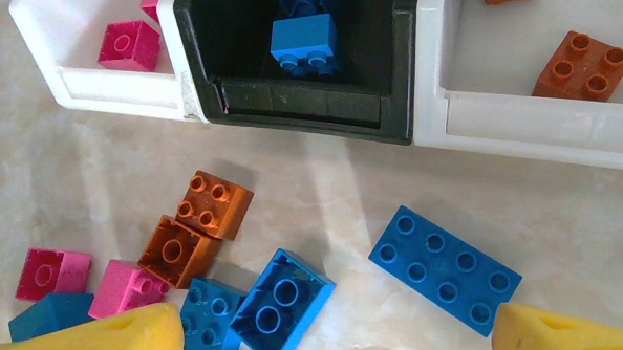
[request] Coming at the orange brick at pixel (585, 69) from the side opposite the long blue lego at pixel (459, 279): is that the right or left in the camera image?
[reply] Right.
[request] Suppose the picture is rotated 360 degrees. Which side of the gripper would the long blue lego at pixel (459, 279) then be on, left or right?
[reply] Right.
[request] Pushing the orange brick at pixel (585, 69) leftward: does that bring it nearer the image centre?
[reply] Yes.
